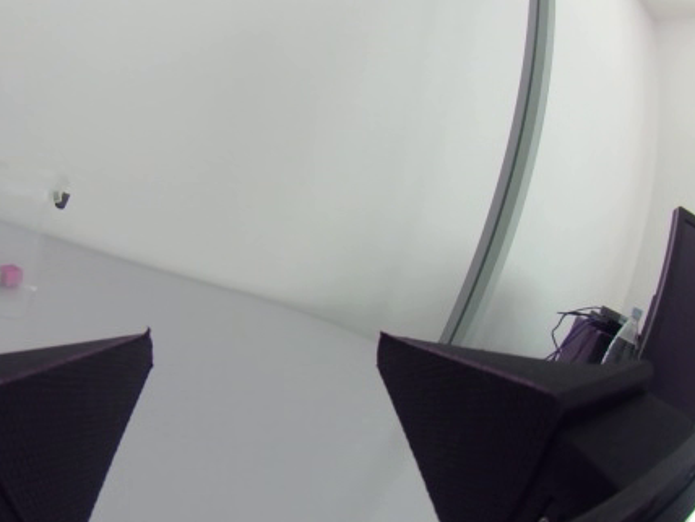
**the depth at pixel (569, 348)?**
around 919 millimetres

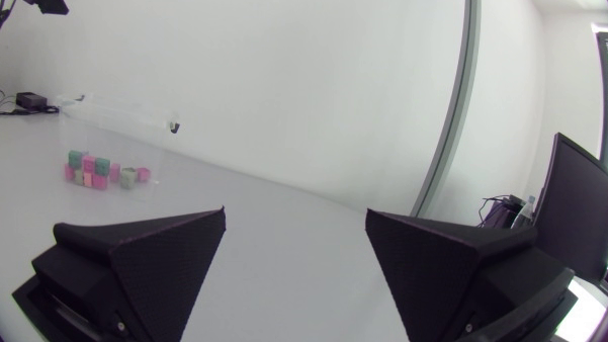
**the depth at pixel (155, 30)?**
around 592 millimetres

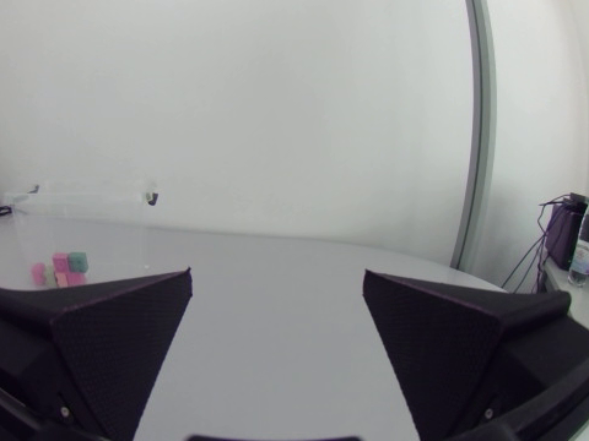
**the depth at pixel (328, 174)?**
around 788 millimetres

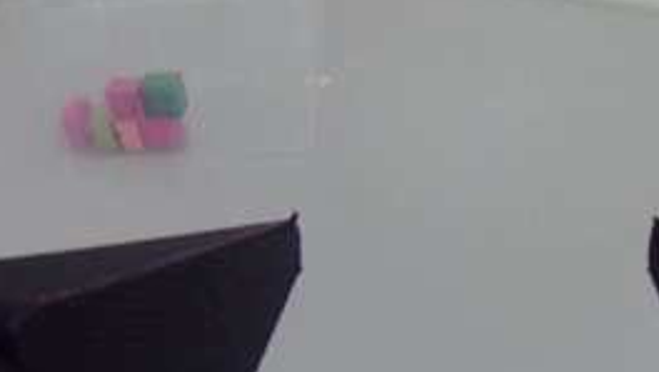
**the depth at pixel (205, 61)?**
around 398 millimetres

